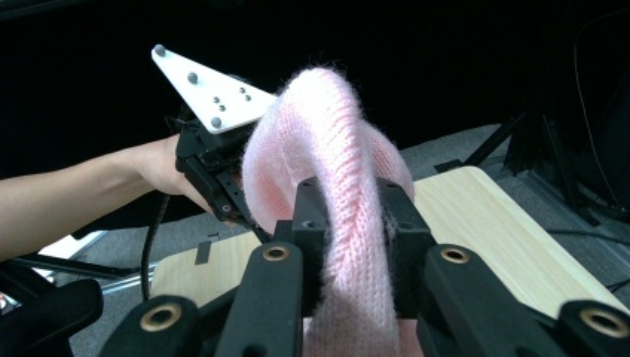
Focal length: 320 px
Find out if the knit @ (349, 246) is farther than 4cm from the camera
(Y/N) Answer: Y
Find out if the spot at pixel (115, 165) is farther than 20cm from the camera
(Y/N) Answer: Y
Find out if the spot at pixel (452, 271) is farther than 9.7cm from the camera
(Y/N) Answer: N
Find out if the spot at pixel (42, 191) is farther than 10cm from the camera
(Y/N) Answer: Y
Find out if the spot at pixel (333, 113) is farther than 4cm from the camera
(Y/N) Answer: Y
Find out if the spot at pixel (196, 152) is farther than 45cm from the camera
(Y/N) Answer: N
